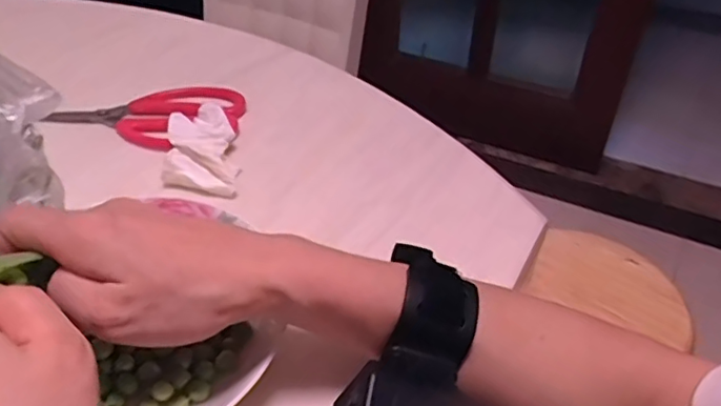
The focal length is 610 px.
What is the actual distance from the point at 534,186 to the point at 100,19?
1486 millimetres

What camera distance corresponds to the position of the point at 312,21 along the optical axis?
1.214 meters

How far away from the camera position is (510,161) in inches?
77.43

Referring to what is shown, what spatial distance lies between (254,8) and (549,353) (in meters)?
1.154

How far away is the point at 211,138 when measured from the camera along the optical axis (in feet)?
1.500

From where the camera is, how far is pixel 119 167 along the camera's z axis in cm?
47.0

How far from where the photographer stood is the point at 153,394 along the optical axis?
28.4 centimetres

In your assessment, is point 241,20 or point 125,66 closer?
point 125,66

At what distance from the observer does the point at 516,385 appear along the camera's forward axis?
0.278 m

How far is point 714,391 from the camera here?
264mm

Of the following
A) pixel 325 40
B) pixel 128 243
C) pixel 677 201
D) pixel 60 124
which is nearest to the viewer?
pixel 128 243

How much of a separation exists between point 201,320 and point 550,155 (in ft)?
6.475

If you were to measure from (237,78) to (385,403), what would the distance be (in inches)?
15.95

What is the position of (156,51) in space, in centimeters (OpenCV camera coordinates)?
(-21.5, -16.0, 63.9)

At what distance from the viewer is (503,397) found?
0.279m

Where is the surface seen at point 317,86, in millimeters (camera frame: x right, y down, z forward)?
(-39, -107, 560)

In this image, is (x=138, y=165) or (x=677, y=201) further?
(x=677, y=201)

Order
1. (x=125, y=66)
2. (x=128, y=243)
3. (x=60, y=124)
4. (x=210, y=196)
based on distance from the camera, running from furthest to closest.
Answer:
(x=125, y=66) > (x=60, y=124) > (x=210, y=196) > (x=128, y=243)

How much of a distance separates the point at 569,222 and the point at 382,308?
156.6cm

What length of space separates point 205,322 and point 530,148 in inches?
79.90

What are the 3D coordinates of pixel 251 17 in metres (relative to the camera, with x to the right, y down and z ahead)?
(-0.233, -0.397, 1.296)

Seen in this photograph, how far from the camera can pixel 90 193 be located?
0.463 metres

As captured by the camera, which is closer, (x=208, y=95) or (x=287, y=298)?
(x=287, y=298)
